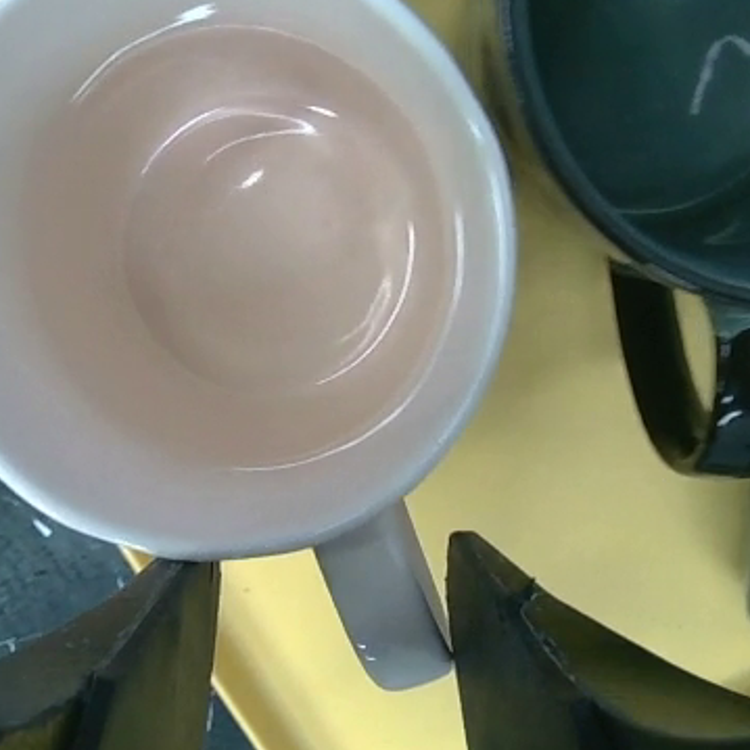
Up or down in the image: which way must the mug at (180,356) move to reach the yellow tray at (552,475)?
Down.

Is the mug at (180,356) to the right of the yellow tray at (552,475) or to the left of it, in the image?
Left.

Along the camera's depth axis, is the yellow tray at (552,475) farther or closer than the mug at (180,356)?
Farther.

